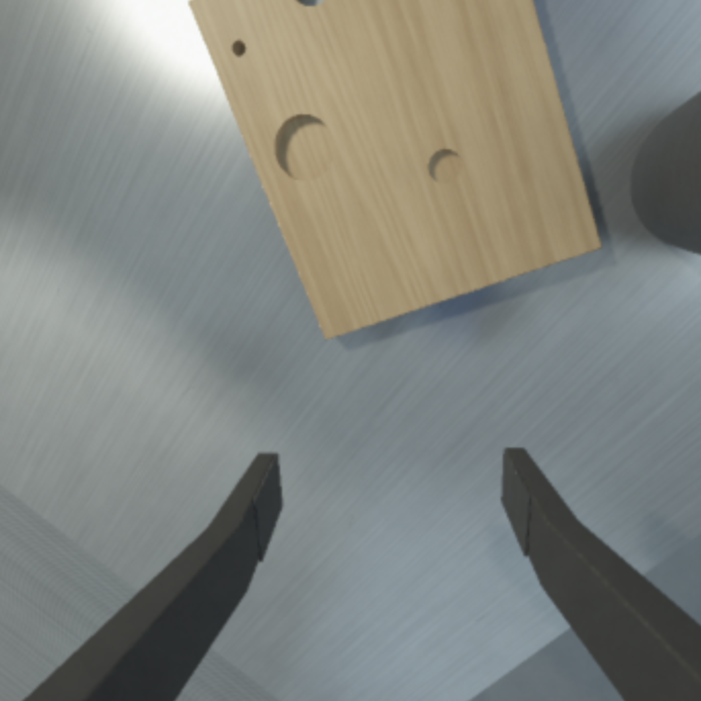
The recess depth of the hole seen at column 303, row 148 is 0.5 cm.
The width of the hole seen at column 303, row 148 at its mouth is 2.5 cm.
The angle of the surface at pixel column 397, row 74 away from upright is 90 degrees.
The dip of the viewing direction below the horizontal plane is 66 degrees.
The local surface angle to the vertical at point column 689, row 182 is 1 degree.
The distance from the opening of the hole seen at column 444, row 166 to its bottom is 0.3 cm.
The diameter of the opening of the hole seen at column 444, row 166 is 1.3 cm.
